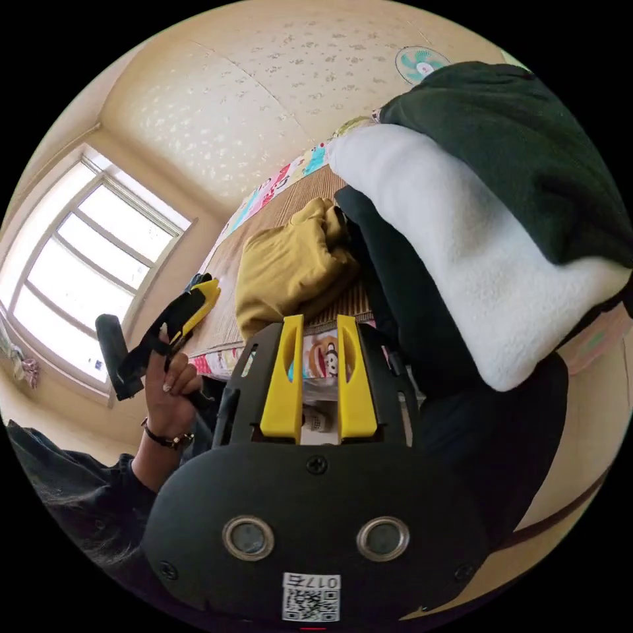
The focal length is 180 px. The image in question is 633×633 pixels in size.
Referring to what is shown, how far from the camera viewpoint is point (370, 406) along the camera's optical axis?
6.7 centimetres

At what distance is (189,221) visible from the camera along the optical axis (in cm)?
135.6

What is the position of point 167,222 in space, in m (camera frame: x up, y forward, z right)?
(0.976, 1.298, -1.461)

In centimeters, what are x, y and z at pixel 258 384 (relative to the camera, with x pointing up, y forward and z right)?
(-2.7, 7.4, -2.5)

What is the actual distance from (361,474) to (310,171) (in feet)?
3.138

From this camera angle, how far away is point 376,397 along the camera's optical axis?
2.74 inches

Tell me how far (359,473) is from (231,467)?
3.7 cm

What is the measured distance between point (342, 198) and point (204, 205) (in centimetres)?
199.3

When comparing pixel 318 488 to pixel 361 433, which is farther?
pixel 361 433

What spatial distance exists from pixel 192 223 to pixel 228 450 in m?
2.015

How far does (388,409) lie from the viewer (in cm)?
6.5

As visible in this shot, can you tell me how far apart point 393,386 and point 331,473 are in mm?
46

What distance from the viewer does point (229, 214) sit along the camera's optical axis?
1.576 meters

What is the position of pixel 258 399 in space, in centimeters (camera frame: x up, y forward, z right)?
(-3.1, 6.9, -2.4)

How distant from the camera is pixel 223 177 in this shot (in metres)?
1.210

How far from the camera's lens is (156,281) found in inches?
45.17

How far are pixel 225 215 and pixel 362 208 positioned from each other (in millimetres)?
1988

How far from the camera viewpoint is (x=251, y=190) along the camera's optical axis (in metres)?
1.355

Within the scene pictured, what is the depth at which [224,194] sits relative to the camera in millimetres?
1373
